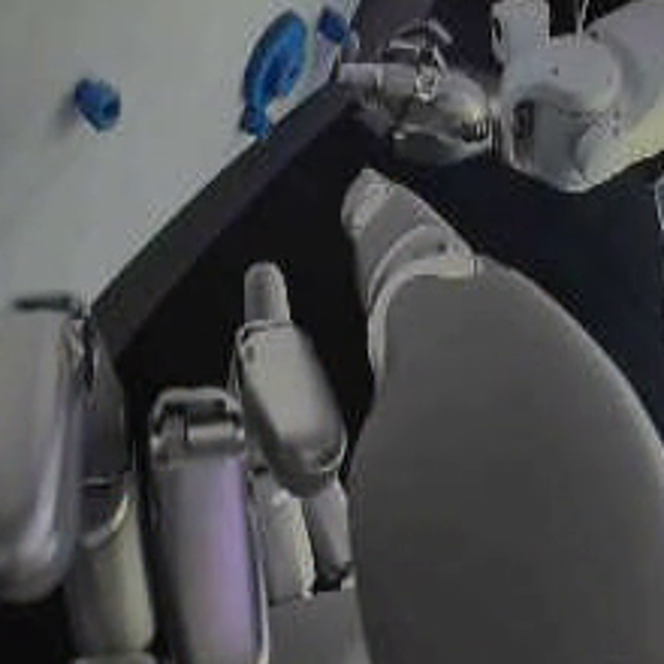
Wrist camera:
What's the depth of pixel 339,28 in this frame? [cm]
~30.5 centimetres
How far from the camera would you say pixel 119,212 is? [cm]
~20.8 centimetres
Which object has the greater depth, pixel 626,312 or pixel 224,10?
pixel 626,312
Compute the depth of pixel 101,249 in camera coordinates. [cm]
~21.1 centimetres
